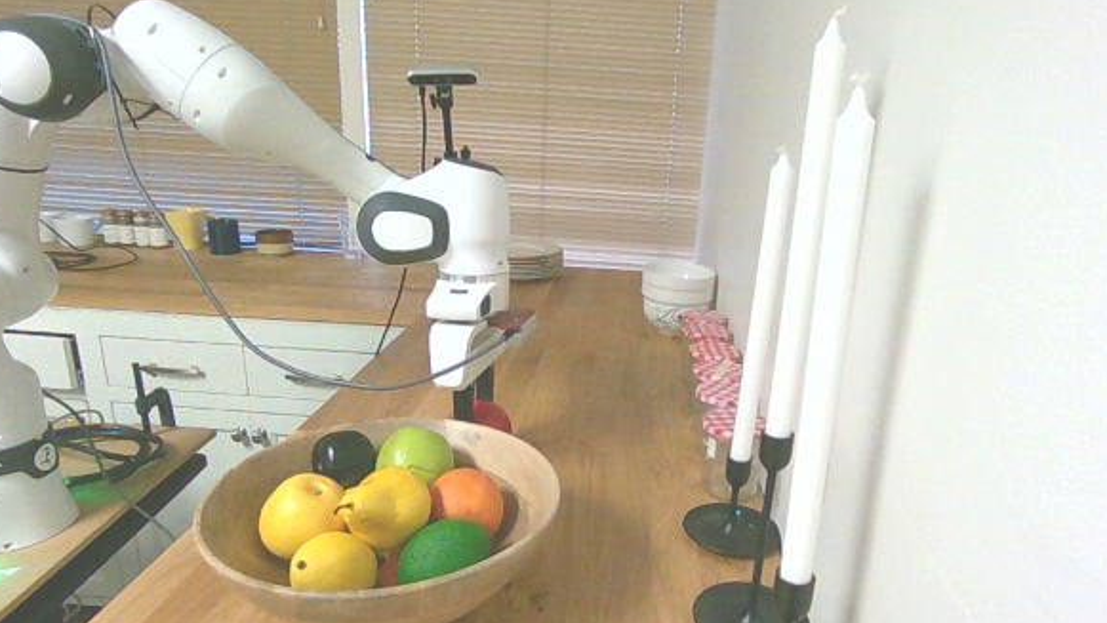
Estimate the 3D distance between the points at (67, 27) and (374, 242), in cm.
36.3
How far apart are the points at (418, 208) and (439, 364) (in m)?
0.177
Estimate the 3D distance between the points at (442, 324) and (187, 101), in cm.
36.0
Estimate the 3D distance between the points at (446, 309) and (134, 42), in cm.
42.4
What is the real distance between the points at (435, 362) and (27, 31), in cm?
51.4
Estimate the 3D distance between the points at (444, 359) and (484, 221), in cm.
16.4
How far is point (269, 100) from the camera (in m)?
0.819
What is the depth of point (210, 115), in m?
0.800
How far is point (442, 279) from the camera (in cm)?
87.9
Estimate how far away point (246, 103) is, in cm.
80.3
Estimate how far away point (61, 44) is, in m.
0.742
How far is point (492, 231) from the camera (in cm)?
85.7
